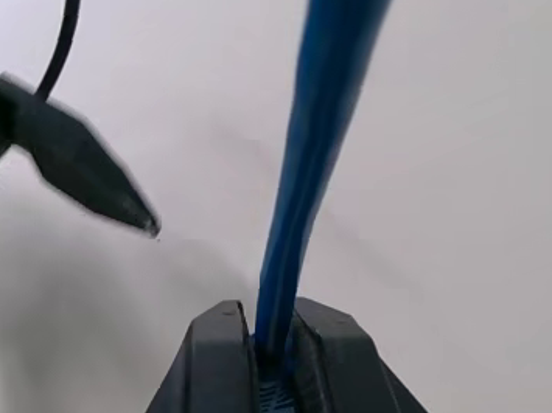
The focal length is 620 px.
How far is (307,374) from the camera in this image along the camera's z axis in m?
0.07

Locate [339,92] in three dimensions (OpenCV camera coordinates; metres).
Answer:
(0.006, -0.011, 0.061)

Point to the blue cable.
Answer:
(335, 92)

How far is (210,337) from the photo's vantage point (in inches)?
2.99

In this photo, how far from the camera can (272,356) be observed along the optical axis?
0.09m

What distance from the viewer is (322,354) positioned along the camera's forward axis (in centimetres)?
7.4

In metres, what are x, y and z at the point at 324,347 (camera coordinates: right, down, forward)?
(0.006, 0.017, 0.075)

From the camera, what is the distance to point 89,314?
24.4 centimetres

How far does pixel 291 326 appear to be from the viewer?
0.08 m

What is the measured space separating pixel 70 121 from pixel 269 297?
0.412 feet

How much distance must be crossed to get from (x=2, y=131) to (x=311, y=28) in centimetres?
16.7

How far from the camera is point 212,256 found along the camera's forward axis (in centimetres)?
24.6

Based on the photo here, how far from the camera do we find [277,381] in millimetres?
86
